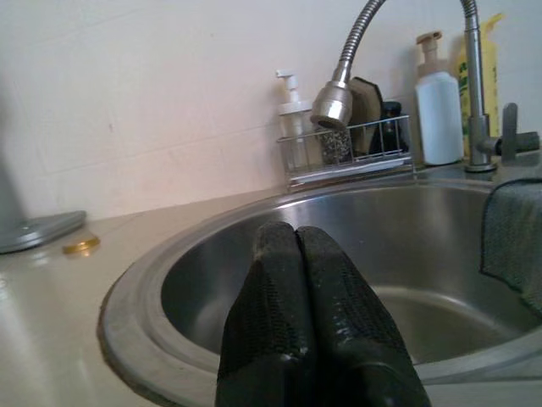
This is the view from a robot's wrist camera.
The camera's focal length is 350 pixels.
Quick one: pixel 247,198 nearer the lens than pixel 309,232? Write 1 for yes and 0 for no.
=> 0
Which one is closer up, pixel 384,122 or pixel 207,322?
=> pixel 207,322
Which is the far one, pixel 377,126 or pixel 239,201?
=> pixel 239,201
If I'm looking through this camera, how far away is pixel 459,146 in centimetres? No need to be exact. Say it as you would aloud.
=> forty-nine centimetres
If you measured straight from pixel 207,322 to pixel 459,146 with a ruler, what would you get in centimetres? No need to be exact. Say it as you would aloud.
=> forty-one centimetres
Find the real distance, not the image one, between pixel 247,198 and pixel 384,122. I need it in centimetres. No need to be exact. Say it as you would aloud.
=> twenty-five centimetres
